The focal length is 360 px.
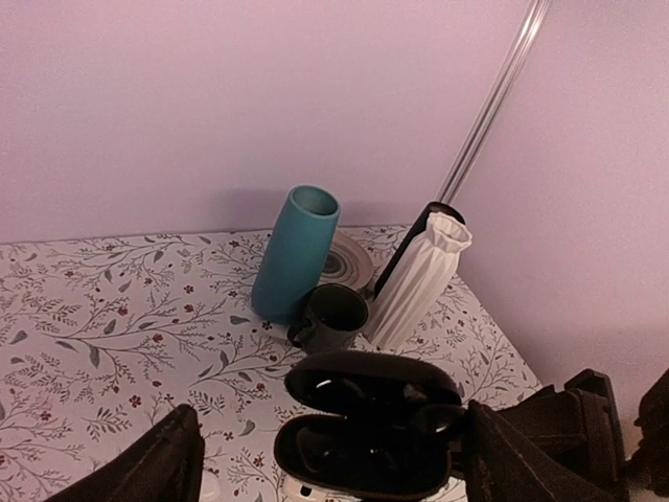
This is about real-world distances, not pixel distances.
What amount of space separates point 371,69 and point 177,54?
33.1cm

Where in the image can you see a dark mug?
[335,317]

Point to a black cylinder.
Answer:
(417, 229)

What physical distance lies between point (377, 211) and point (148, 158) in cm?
52.7

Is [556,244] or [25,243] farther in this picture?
[556,244]

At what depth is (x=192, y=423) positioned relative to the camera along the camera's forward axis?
92 mm

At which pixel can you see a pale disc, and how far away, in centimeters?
[354, 265], 71.0 centimeters

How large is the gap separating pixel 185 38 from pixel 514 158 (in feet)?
2.293

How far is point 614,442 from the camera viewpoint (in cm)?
9.4

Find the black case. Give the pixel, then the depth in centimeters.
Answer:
(366,424), 9.6 centimeters

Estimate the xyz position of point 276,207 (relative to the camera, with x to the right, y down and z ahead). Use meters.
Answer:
(-0.110, -0.077, 0.707)

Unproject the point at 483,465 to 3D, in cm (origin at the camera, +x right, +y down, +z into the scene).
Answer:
(4.2, 6.0, 8.0)

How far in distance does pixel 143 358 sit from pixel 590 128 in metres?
0.873

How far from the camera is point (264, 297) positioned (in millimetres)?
531

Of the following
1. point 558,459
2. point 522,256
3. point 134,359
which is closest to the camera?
point 558,459

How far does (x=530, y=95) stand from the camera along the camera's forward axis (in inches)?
26.10

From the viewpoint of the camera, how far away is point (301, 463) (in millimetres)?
88

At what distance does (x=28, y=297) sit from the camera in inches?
16.42

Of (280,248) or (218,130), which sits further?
(218,130)

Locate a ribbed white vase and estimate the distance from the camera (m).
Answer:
[423,276], 0.480 m

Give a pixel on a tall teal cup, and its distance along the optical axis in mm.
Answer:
[295, 254], 468 mm

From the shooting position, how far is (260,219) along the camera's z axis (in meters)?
0.707

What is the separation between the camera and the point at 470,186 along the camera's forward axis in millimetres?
841
